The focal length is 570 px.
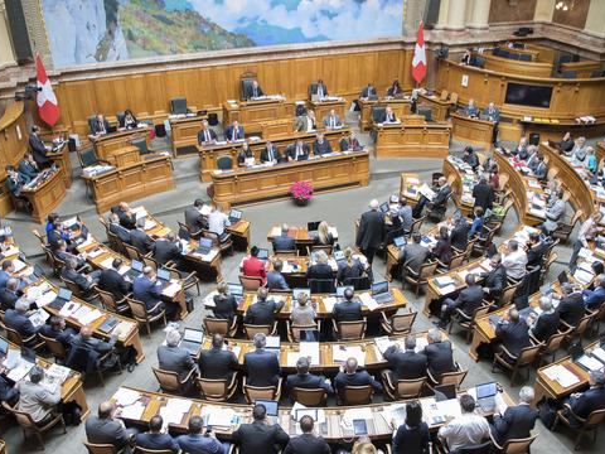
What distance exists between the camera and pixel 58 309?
984 cm

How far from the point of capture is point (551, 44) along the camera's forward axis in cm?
2286

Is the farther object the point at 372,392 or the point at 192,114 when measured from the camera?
the point at 192,114

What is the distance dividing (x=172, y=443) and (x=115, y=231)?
21.0ft

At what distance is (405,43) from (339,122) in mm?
5899

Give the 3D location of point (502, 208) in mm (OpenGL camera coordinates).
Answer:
(4654, 426, -13472)

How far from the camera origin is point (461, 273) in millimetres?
11015

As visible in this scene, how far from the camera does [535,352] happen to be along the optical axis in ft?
29.1

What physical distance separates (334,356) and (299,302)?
1069mm

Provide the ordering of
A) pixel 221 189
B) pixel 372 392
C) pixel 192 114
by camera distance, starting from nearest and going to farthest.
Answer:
pixel 372 392, pixel 221 189, pixel 192 114

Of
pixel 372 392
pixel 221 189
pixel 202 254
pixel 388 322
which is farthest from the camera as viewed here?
pixel 221 189

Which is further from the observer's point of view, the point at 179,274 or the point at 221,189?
the point at 221,189

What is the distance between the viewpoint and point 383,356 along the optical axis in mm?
8614

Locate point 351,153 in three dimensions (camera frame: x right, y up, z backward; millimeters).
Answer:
(1338, 2039, -15862)

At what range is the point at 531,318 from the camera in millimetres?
9518

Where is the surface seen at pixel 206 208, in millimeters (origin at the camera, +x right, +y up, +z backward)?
(-2214, 419, -13071)

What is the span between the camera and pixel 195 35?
19.1m

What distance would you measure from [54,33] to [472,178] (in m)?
12.9

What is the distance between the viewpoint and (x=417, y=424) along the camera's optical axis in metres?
6.71

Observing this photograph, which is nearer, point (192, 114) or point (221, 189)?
point (221, 189)

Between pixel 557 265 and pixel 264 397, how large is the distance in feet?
25.4

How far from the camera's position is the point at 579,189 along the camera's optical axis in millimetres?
14581

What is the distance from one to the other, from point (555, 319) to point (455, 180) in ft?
22.1
